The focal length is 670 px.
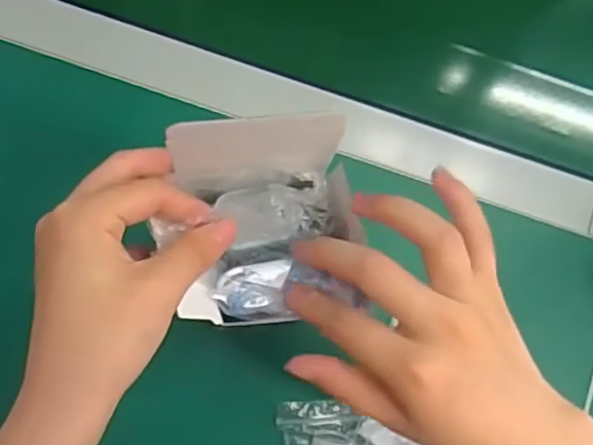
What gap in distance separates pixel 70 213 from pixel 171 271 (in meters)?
0.046

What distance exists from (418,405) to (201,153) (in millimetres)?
134

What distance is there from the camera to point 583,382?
19.49 inches

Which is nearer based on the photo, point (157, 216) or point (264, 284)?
point (157, 216)

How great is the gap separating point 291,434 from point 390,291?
0.230m

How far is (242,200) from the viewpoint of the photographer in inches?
12.89

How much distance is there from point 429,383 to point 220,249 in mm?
103

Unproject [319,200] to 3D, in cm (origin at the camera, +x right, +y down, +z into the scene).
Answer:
(1.0, -1.0, 31.0)

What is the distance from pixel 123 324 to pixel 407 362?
0.113m

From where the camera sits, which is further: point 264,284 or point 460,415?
point 264,284

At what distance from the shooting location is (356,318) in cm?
28.5

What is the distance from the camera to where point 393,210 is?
27.7cm

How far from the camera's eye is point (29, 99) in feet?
1.532

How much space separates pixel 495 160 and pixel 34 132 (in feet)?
1.147

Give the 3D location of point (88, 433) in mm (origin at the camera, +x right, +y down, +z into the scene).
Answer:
(-81, 82, 256)

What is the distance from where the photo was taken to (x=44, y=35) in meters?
0.643

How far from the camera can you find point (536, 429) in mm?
277

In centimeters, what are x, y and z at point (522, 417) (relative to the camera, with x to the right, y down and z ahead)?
(9.2, 8.0, 27.7)

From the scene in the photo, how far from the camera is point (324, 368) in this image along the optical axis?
29.3cm

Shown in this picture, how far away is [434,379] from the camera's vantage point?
0.875 ft
